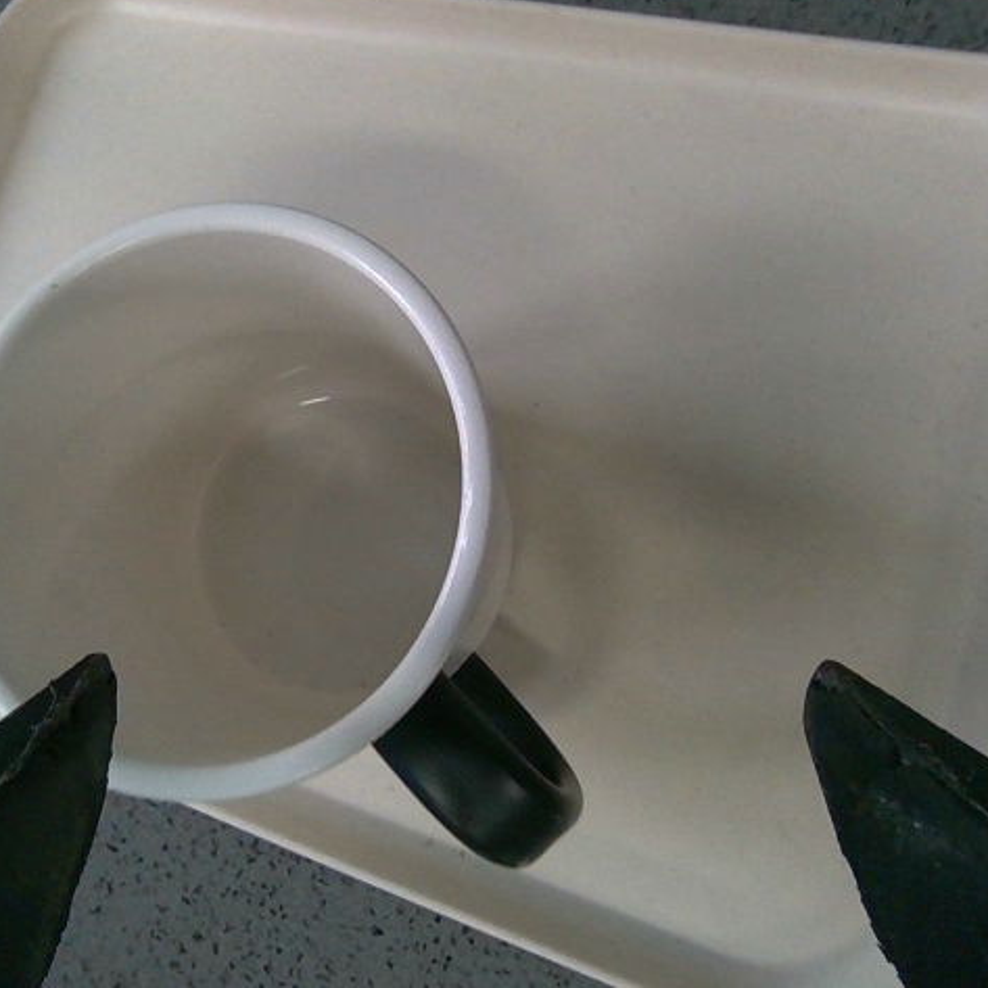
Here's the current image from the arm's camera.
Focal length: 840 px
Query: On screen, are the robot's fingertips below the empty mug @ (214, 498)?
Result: Yes
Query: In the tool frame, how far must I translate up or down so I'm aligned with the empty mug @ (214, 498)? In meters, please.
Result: Down: 0.041 m
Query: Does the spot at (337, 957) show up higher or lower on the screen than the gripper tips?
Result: Lower
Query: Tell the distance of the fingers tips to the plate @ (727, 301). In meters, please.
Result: 0.145 m
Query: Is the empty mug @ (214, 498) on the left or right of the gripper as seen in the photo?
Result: Left
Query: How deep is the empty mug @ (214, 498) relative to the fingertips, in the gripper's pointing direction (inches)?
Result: 4.5 in
